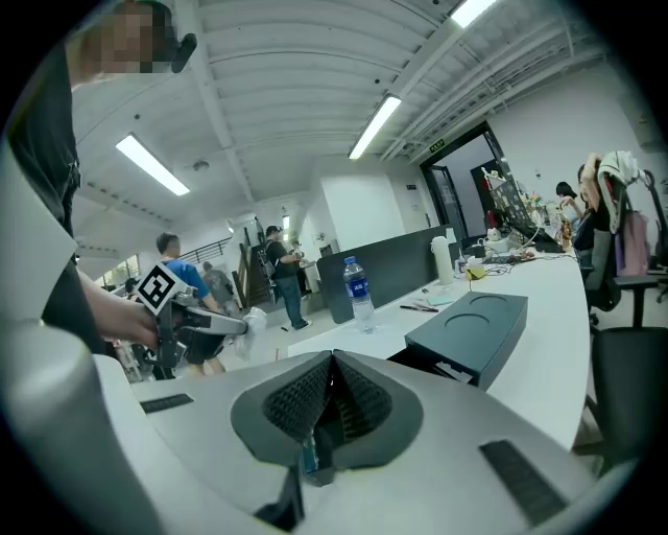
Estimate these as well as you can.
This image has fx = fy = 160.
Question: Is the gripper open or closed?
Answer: It looks nearly closed.

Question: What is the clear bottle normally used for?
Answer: Holding drinking water.

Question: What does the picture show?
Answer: A fisheye view past a dark gripper shows a busy white office with a curved desk holding a bottle and a dark box, and several people around.

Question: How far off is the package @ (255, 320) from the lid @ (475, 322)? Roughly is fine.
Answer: 0.4 m

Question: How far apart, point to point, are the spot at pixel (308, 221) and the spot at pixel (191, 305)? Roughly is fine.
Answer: 3.9 m

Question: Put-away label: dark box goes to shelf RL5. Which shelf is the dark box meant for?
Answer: The dark box is meant for shelf RL5.

